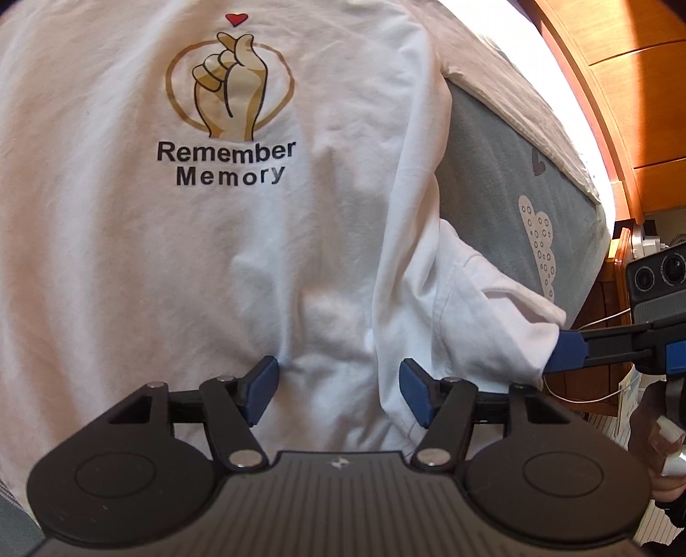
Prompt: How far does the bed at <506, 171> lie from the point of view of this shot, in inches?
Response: 11.0in

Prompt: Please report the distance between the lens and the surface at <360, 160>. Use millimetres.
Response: 181mm

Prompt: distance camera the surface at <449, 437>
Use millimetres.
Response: 67mm

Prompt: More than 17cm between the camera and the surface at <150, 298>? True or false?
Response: False

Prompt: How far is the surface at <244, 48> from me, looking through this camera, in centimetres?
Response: 15.8cm

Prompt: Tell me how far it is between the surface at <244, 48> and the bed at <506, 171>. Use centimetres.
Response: 26.3cm

